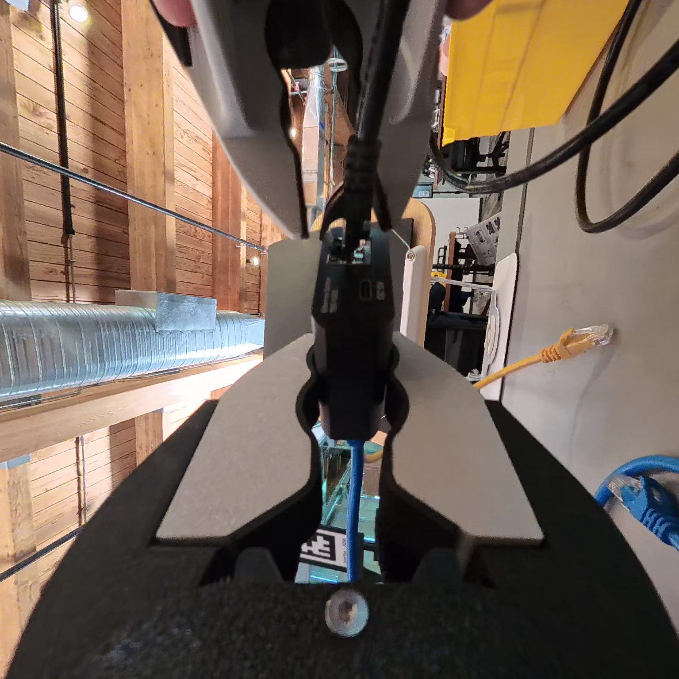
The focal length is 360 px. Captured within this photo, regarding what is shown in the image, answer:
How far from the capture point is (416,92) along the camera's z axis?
0.10 metres

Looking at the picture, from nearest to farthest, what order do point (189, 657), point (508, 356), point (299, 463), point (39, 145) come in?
point (189, 657), point (299, 463), point (508, 356), point (39, 145)

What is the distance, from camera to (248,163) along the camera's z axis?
0.10 meters

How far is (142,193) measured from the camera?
3.27m

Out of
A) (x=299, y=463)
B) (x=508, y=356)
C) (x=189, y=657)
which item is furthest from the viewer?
(x=508, y=356)

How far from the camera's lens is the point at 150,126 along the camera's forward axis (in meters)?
3.21

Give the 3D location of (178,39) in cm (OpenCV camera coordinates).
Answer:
(-4.2, -7.9, 10.3)

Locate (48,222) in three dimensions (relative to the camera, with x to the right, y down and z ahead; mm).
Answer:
(-2043, -808, 2677)

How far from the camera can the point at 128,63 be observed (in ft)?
10.57

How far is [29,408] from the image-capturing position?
2.13 m

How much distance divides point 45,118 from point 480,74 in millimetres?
3401

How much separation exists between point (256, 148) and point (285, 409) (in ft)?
0.24

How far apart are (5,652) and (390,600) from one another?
374.7cm

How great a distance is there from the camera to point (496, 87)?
28.5cm

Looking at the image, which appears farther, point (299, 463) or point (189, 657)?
point (299, 463)

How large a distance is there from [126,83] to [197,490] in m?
4.21

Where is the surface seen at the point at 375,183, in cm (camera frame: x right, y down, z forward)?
(1.1, -4.5, 10.7)

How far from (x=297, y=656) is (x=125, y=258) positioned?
3854 mm

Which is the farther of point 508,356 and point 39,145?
point 39,145

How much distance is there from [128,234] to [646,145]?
383.6 centimetres

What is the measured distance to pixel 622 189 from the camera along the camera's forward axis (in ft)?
0.67

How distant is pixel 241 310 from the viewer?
179.10 inches
